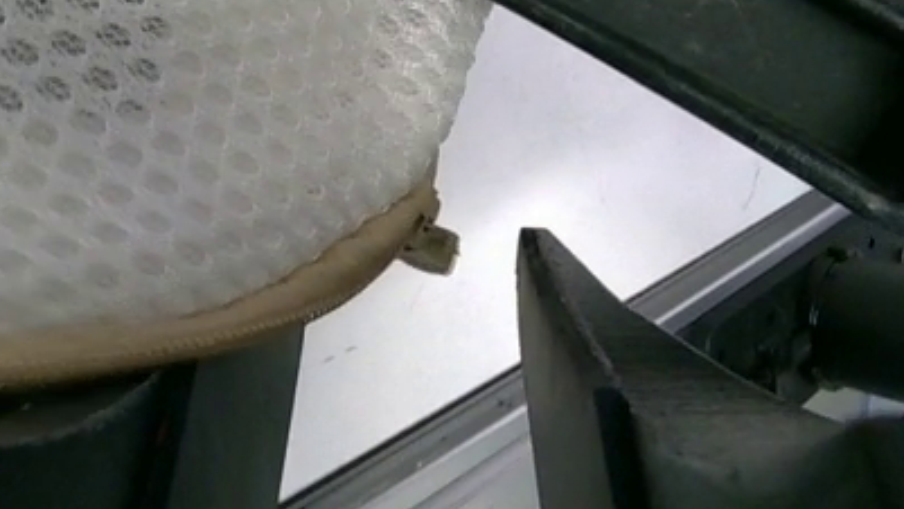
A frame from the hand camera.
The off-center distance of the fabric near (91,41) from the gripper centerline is 3 cm to the left.
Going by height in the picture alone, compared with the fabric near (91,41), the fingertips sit lower.
